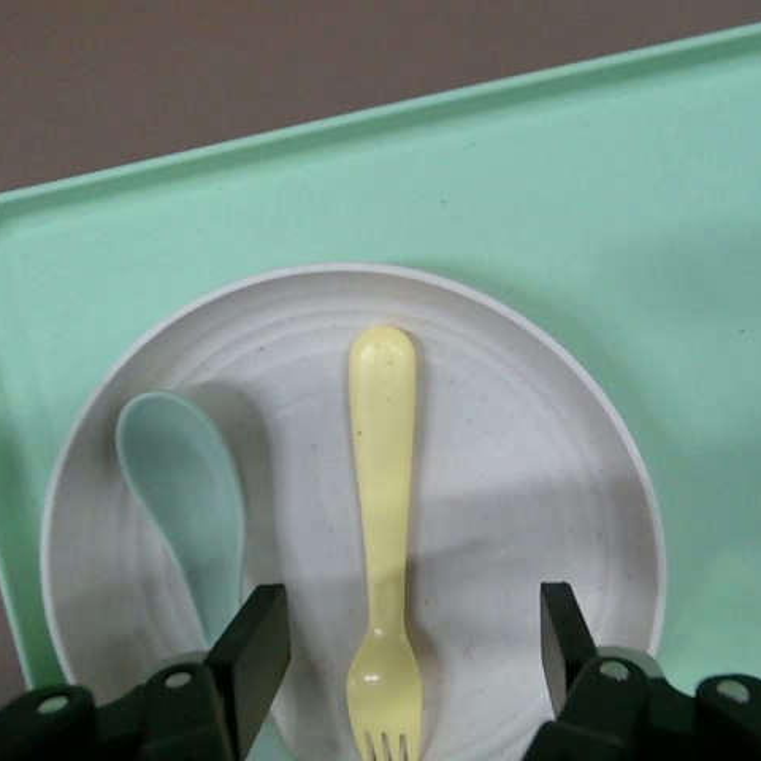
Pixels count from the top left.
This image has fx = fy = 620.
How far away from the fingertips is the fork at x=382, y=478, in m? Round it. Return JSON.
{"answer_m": 0.05}
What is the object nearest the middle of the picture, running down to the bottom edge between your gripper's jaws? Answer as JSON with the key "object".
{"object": "fork"}
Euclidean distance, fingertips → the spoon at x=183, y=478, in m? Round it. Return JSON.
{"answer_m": 0.09}
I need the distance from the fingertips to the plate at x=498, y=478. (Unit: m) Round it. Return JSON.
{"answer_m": 0.06}
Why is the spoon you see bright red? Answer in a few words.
It isn't red; it's pale blue-green.
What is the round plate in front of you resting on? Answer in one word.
Tray
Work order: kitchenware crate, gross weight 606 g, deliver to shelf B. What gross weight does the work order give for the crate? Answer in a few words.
606 g
